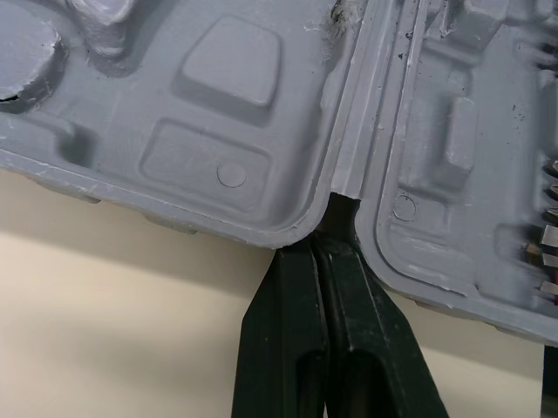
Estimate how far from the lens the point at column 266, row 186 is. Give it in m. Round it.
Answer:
about 0.09 metres
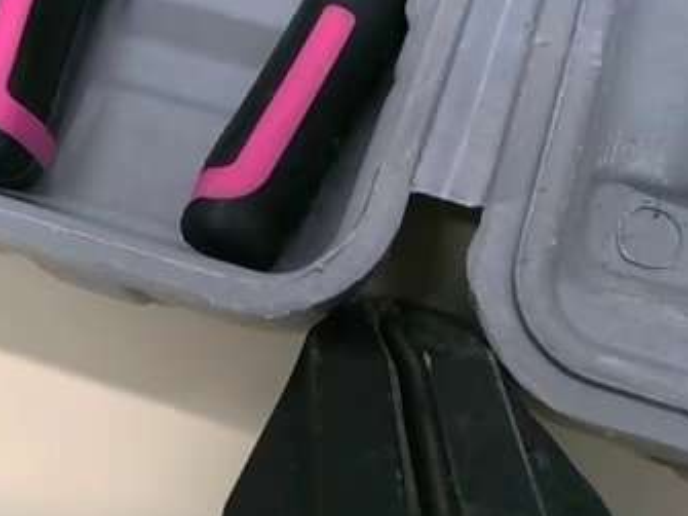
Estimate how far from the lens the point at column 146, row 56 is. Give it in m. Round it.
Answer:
about 0.11 metres
